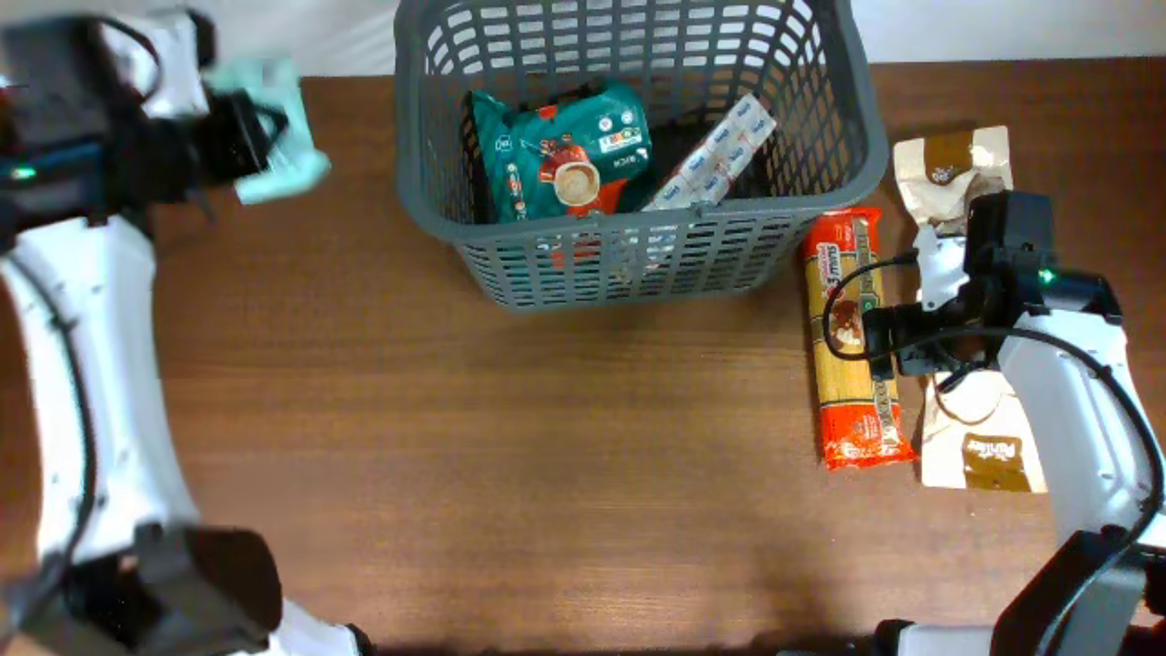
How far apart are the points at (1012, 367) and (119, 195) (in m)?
0.58
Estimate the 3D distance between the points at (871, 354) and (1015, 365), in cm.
21.0
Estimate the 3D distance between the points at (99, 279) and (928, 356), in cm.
64.7
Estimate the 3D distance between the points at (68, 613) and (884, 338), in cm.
65.8
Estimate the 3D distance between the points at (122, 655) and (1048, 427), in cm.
55.1
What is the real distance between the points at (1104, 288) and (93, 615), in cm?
66.3
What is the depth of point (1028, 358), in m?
0.55
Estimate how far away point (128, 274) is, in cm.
47.0
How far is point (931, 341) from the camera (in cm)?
73.3
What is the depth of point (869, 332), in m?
0.77
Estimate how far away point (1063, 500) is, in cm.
48.4
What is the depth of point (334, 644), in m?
0.65
